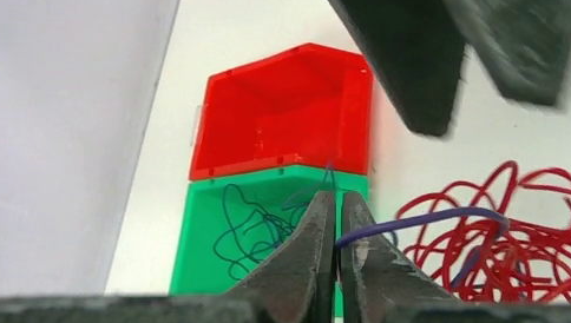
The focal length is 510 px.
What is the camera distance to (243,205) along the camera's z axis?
1.716 ft

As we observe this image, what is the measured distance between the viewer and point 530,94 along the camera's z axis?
7.9cm

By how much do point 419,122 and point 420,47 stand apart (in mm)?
22

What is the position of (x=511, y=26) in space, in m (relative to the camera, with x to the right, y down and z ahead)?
(0.036, -0.022, 0.077)

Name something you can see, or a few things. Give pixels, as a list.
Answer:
- thin dark purple cable [430, 221]

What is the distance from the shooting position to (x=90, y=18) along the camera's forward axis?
29.05 inches

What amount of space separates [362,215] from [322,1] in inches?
20.54

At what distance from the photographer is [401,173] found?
460mm

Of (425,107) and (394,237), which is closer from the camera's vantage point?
(425,107)

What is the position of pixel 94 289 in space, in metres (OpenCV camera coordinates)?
(-0.250, 0.169, 0.717)

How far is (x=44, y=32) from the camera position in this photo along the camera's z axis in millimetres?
692

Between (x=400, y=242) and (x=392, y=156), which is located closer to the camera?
(x=400, y=242)

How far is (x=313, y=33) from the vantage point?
59.6 centimetres

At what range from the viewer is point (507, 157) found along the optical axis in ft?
1.303

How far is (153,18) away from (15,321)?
2.742 ft

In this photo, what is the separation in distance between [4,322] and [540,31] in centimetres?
7.9

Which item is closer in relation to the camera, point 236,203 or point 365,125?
point 365,125

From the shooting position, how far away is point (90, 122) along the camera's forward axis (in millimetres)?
730
